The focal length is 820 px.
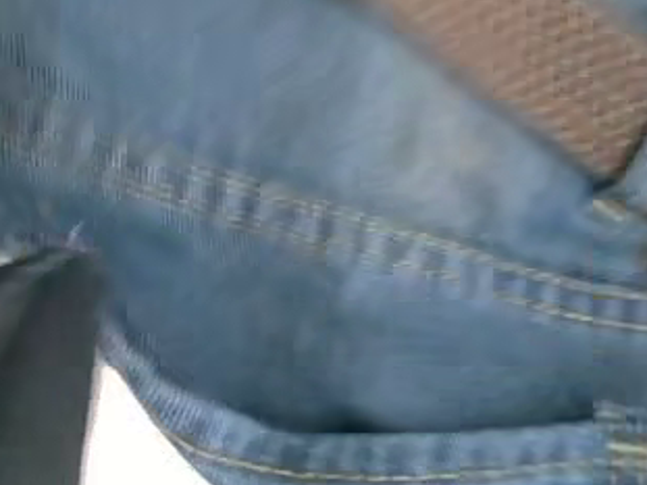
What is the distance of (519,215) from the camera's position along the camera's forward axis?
161 millimetres

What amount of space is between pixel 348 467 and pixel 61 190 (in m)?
0.073

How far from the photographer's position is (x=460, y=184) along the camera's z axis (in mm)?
156

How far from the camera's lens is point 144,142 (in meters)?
0.134

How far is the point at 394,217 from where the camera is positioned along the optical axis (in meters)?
0.152

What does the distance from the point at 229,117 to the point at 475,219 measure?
52mm

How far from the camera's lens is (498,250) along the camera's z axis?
0.160m

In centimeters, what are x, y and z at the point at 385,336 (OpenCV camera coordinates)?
(1.2, 1.7, 15.6)

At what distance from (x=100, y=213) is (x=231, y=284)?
1.06 inches

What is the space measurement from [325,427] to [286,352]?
0.058ft

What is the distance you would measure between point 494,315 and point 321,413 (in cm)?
3.9

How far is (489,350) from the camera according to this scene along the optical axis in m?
0.162

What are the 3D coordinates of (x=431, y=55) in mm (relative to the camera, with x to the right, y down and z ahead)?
(20, -34, 146)

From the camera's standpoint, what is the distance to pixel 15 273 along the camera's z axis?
0.273 feet

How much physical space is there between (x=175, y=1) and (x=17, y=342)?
7.4cm

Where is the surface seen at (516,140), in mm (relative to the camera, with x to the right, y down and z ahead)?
(38, -20, 157)

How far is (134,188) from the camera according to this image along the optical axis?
135 mm

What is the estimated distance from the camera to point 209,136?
13.9 centimetres
